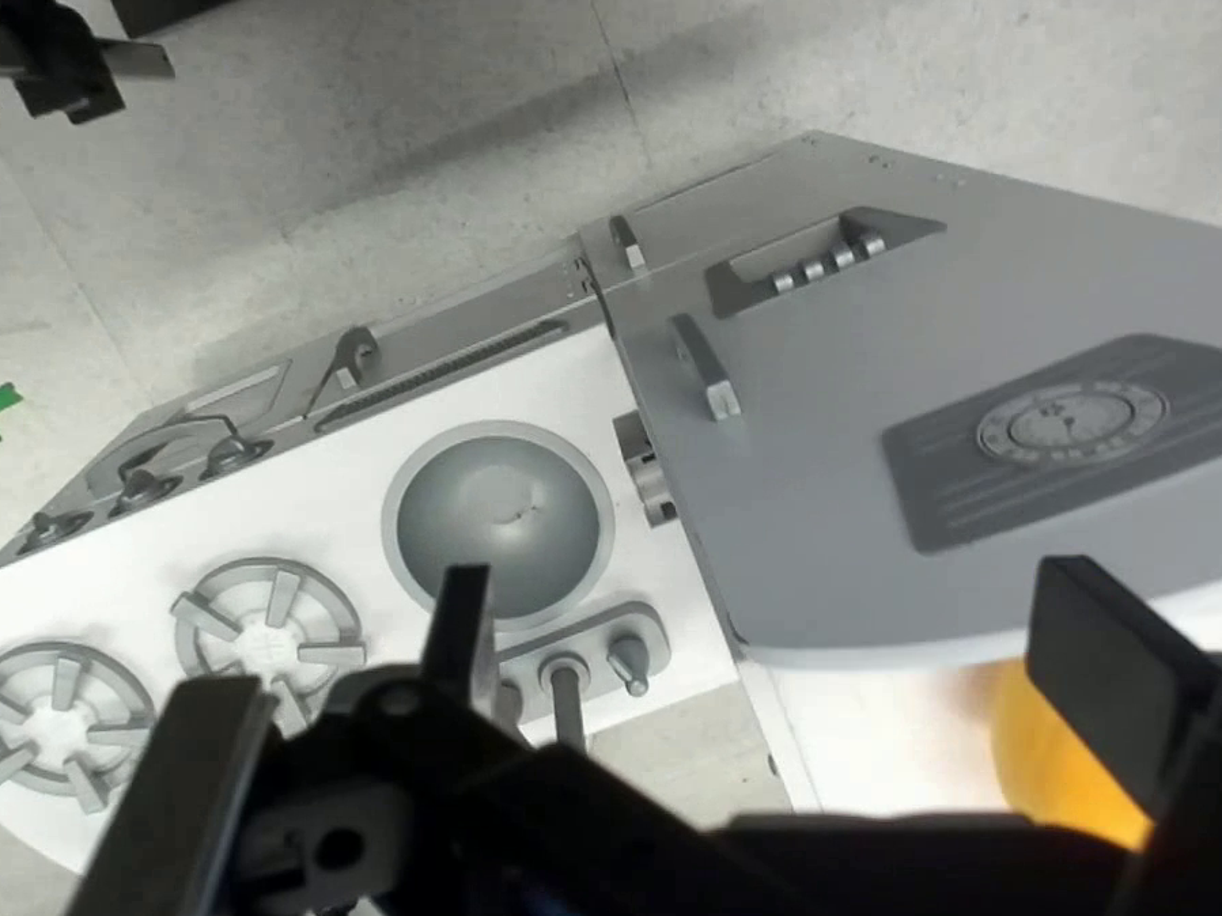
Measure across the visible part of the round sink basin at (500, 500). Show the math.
Real span ≈ 16.3 cm
Opposite edges: (391, 491), (609, 553)
Span in the image = √((609 - 391)² + (553 - 491)²) = 227 px
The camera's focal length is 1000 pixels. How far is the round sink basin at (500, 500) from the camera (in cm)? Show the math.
Depth = focal length × real span / span in the image = 1000 × 16.3 / 227 = 71.8 cm
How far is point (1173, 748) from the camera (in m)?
0.126
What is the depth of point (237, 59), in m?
0.998
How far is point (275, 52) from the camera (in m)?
0.998
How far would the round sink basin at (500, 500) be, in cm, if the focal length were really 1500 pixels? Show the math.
Depth = focal length × real span / span in the image = 1500 × 16.3 / 227 = 107.7 cm
